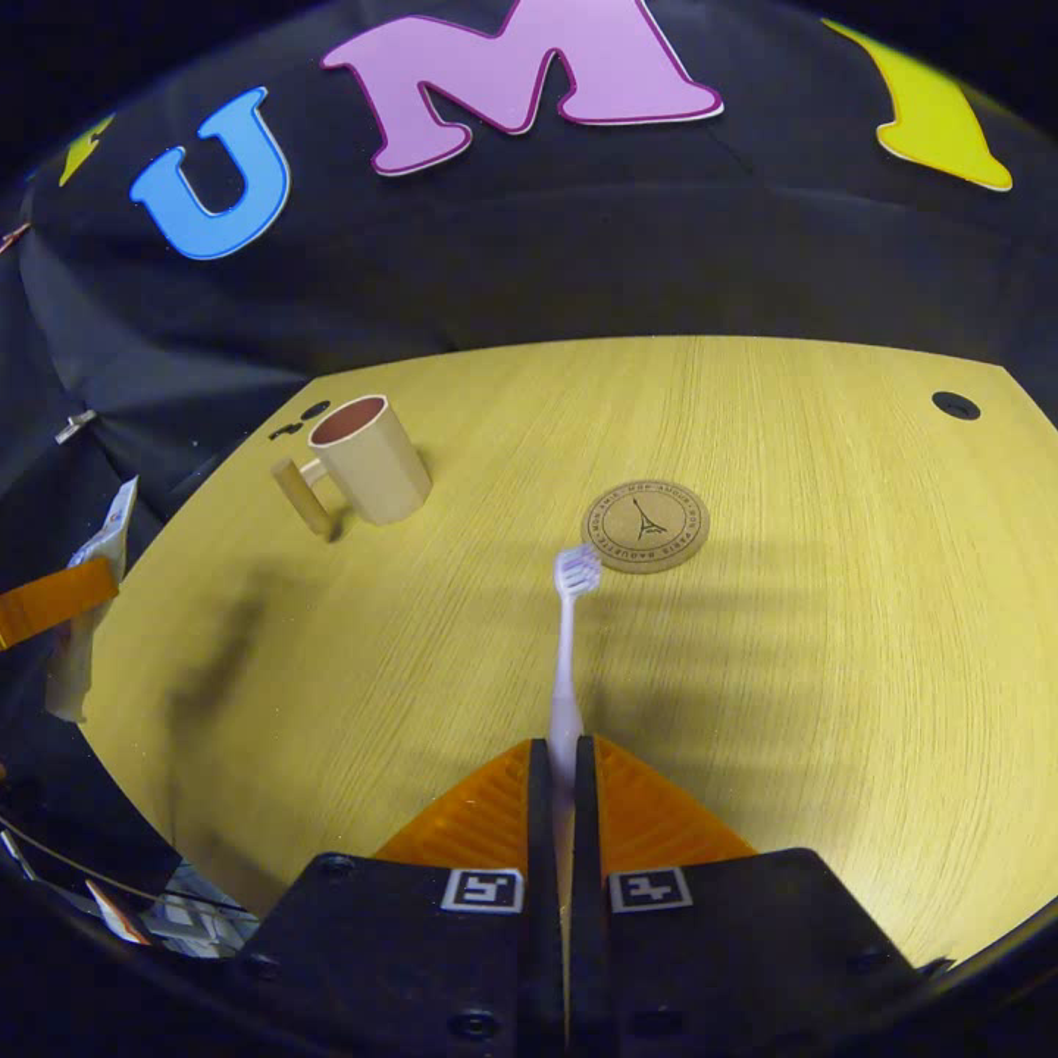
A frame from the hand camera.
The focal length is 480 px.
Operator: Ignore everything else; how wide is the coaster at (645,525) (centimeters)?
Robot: 9.0 cm
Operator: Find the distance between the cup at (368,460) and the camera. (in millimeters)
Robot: 361 mm
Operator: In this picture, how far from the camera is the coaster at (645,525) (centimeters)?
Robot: 34.3 cm
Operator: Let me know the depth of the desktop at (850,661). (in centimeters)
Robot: 22.9 cm
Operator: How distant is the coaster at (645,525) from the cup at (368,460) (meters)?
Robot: 0.226 m
